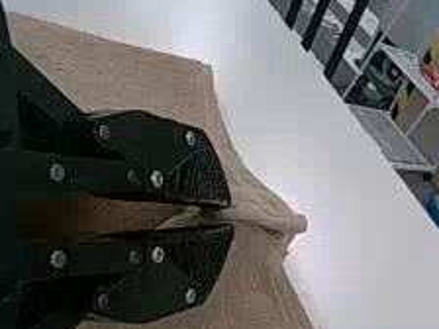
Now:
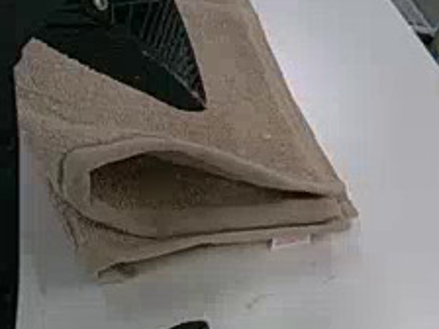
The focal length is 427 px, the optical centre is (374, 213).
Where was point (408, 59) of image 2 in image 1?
[426, 251]
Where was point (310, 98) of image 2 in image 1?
[327, 319]
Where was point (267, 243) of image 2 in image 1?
out of view
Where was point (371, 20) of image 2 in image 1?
[387, 210]
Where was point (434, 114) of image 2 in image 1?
out of view
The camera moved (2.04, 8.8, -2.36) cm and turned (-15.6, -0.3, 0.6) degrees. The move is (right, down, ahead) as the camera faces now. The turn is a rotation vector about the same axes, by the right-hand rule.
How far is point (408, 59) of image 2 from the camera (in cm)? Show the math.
Same point in image 1: (426, 251)
Lens distortion: small
Corrected for the turn = (426, 251) rotated by (15.6, 0.3, -0.6) degrees = (429, 133)
Parallax in y = 133 − 59 = 74 px
Pixels from centre = 133 − 213 = -80 px
Depth = (focal length × move down − pixels from centre × move ahead) ÷ parallax = (427 × 8.8 − (-80) × (-2.36)) ÷ 74 = (3757.6 − 188.8) ÷ 74 = 3568.8 ÷ 74 = 48.2 cm
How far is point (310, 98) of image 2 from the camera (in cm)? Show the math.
Same point in image 1: (327, 319)
Lens distortion: small
Corrected for the turn = (327, 319) rotated by (15.6, 0.3, -0.6) degrees = (331, 201)
Parallax in y = 201 − 98 = 103 px
Pixels from centre = 201 − 213 = -12 px
Depth = (focal length × move down − pixels from centre × move ahead) ÷ parallax = (427 × 8.8 − (-12) × (-2.36)) ÷ 103 = (3757.6 − 28.32) ÷ 103 = 3729.28 ÷ 103 = 36.2 cm
